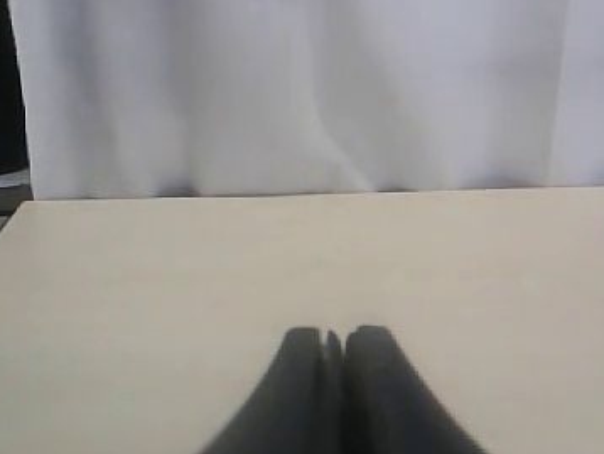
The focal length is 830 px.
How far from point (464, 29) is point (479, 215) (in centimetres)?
14.3

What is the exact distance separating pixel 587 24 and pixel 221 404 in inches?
15.61

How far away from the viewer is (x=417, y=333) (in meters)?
0.502

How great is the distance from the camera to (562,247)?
590 millimetres

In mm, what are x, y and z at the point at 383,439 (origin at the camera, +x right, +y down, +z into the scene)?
(8, 22, 85)

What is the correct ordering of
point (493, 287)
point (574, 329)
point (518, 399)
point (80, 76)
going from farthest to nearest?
point (80, 76)
point (493, 287)
point (574, 329)
point (518, 399)

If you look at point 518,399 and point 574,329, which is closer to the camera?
point 518,399

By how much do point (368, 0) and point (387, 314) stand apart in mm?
242

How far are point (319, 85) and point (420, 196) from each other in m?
0.124

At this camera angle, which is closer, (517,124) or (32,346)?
(32,346)

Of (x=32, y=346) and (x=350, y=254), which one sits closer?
(x=32, y=346)

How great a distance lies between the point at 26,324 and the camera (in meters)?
0.535

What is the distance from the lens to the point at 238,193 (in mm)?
692

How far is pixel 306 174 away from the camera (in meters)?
0.682

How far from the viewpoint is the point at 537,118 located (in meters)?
0.655

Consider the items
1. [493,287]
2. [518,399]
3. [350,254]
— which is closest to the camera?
[518,399]

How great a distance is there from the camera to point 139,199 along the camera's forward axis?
69.5 centimetres

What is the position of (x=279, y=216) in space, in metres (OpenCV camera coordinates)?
(-0.018, -0.008, 0.656)

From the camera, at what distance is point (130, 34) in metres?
0.632

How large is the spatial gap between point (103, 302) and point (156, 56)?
200 millimetres

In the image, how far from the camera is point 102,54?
2.098ft

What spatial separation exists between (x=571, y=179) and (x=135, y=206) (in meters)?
0.359

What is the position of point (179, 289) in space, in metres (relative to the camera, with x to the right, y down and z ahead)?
(-0.082, 0.042, 0.564)
